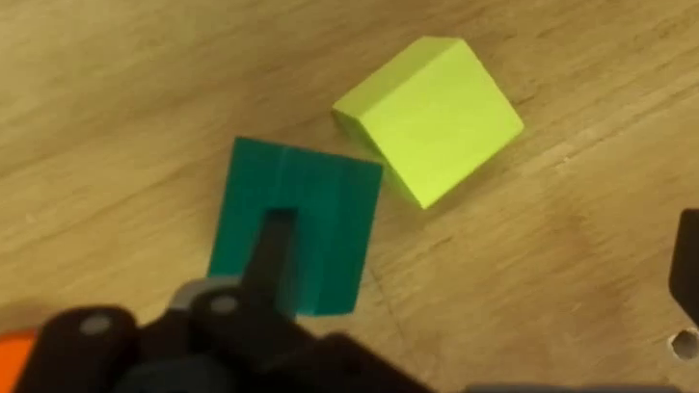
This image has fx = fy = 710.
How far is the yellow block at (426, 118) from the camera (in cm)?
17.8
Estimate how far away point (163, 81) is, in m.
0.192
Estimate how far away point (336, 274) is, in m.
0.164
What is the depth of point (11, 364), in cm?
17.6
